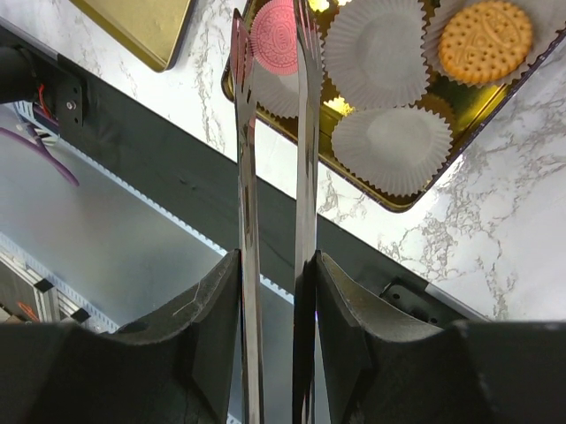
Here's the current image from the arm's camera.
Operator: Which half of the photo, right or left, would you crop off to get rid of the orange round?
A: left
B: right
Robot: B
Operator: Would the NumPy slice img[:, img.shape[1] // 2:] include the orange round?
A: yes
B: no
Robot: A
